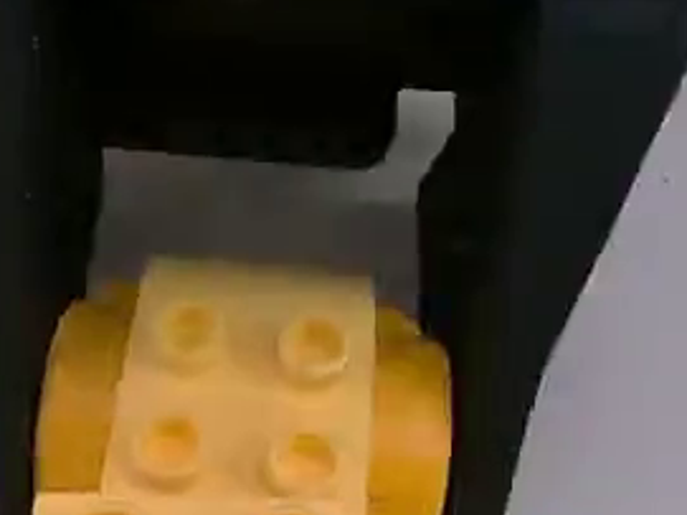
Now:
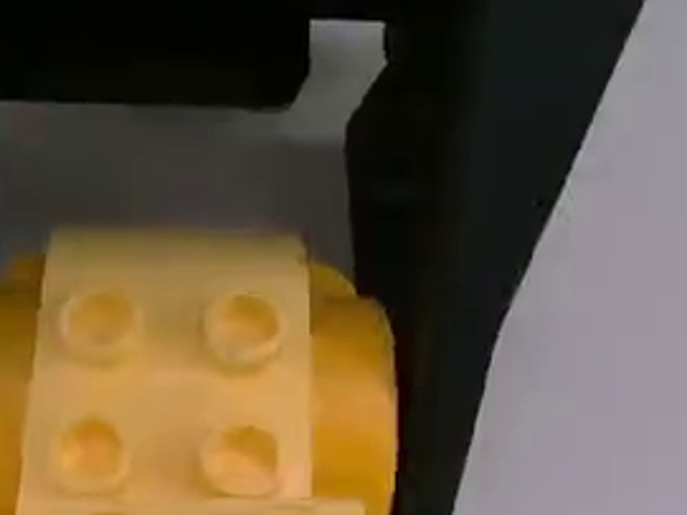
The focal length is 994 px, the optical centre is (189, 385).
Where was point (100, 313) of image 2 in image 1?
[185, 326]
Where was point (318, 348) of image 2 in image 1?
[380, 373]
